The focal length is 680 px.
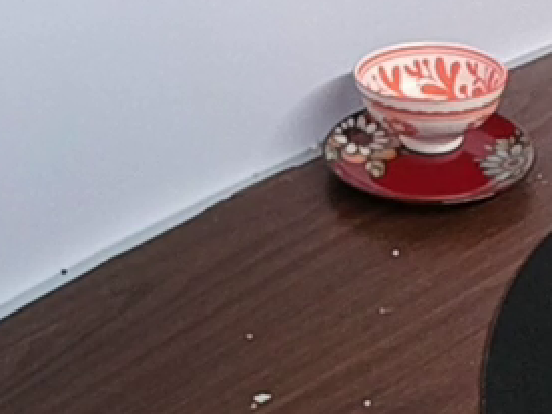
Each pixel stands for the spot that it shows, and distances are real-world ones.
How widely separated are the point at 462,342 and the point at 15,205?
0.301 metres

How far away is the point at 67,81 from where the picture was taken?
0.429m

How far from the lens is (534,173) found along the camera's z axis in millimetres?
486

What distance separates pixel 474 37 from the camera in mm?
643

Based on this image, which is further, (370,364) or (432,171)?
(432,171)

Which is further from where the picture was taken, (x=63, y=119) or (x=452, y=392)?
(x=63, y=119)

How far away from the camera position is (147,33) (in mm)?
451

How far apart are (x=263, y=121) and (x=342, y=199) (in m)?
0.098

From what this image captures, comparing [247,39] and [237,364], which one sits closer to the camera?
[237,364]

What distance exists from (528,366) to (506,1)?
1.474 ft

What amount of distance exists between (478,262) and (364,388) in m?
0.124

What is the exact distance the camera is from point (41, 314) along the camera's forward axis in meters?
0.421

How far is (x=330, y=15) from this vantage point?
0.535 meters

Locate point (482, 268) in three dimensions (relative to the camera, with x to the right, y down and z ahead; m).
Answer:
(0.127, 0.035, 0.403)

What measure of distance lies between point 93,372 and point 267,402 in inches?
4.24

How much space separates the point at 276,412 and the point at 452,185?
224 millimetres

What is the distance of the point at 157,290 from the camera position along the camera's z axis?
0.424m

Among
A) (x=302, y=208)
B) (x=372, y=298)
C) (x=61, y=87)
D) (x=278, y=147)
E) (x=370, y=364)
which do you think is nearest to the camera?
(x=370, y=364)

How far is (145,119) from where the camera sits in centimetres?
47.4

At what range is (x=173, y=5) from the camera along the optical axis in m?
0.455

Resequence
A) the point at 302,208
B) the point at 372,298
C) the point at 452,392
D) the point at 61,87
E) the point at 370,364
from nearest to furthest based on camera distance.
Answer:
the point at 452,392 < the point at 370,364 < the point at 372,298 < the point at 61,87 < the point at 302,208

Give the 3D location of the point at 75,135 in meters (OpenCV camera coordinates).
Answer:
(-0.135, -0.051, 0.447)

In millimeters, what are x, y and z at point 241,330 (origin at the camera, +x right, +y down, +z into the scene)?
(-20, 71, 383)
